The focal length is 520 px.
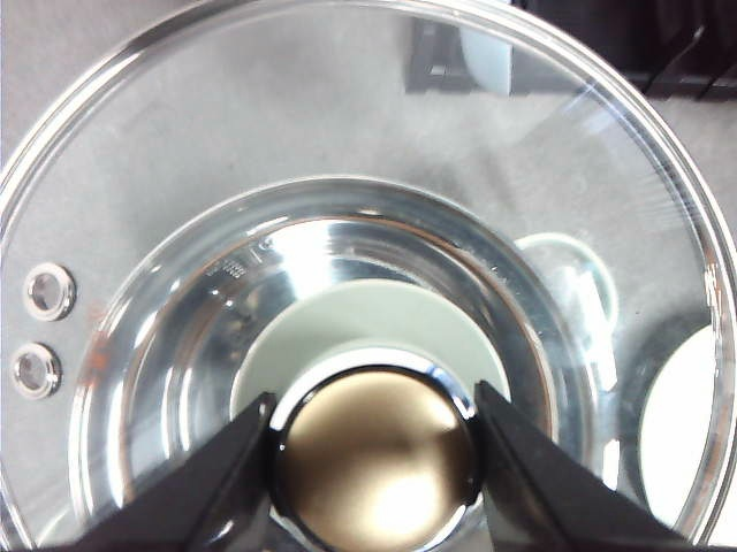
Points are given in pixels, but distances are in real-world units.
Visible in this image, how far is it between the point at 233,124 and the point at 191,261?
0.187 metres

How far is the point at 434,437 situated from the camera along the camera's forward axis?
9.7cm

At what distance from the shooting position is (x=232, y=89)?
0.406 meters

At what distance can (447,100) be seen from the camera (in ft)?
1.390

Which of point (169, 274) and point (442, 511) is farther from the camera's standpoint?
point (169, 274)

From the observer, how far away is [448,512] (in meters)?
0.096

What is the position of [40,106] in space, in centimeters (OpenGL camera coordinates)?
(-25.1, 12.4, -38.4)

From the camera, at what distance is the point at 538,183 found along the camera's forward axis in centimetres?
42.7

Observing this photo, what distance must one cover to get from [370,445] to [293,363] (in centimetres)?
3.3

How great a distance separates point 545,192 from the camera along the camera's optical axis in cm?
42.6

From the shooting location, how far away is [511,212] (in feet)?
1.380

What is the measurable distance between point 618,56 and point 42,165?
1.346 feet

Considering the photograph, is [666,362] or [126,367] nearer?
[126,367]

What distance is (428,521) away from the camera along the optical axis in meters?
0.095

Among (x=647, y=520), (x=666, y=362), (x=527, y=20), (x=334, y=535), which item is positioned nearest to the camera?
(x=647, y=520)

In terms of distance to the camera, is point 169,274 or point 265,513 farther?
point 169,274

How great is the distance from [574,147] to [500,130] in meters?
0.060

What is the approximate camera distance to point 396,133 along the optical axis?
428mm

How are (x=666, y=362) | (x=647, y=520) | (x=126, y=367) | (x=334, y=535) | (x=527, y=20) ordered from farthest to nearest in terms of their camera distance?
(x=666, y=362), (x=126, y=367), (x=527, y=20), (x=334, y=535), (x=647, y=520)

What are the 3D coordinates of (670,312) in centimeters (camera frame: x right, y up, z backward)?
(22.6, -2.9, -41.5)

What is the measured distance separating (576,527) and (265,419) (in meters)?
0.055

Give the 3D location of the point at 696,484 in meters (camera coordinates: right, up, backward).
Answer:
(0.099, -0.067, -0.167)

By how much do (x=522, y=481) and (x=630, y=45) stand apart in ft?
1.433
